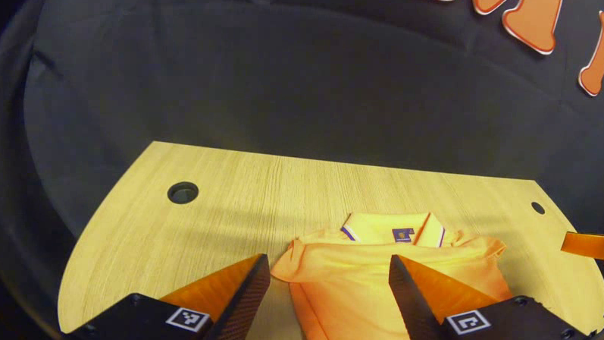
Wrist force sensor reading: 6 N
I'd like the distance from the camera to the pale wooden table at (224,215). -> The distance between the lens and the pale wooden table at (224,215) is 34.5 centimeters.
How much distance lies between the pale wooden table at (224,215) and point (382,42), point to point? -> The estimated distance from point (382,42) to the pale wooden table at (224,215) is 38.1 centimeters.
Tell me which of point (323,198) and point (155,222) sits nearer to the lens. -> In this photo, of point (323,198) and point (155,222), the one closer to the camera is point (155,222).
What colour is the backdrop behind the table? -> The backdrop is black or very dark grey.
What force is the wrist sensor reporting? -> The wrist sensor is reporting a force of 6 N.
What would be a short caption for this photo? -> Robot gripper above a shirt on a table
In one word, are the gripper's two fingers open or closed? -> Open
